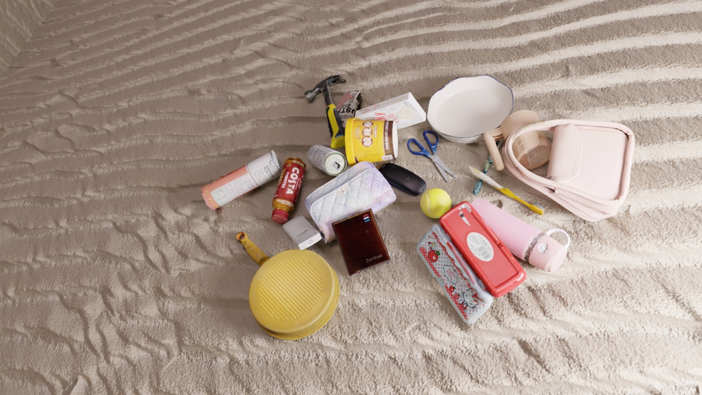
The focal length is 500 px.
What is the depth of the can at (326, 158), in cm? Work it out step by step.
Opposite edges: (309, 149), (345, 169)
True size: about 10.1 cm
Apparent size = sqrt((345 - 309)^2 + (169 - 149)^2) = 41 px
Distance = focal length * true size / apparent size = 500 * 10.1 / 41 = 123.2 cm
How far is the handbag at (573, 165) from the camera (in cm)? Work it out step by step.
Opposite edges: (504, 163), (632, 163)
True size: about 25.0 cm
Apparent size = 632 - 504 = 128 px
Distance = focal length * true size / apparent size = 500 * 25.0 / 128 = 97.7 cm
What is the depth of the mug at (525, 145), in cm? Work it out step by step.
Opposite edges: (489, 154), (545, 133)
True size: about 13.0 cm
Apparent size = sqrt((545 - 489)^2 + (154 - 133)^2) = 60 px
Distance = focal length * true size / apparent size = 500 * 13.0 / 60 = 108.3 cm
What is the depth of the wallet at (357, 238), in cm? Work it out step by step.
Opposite edges: (350, 216), (370, 267)
True size: about 11.8 cm
Apparent size = sqrt((370 - 350)^2 + (267 - 216)^2) = 55 px
Distance = focal length * true size / apparent size = 500 * 11.8 / 55 = 107.3 cm
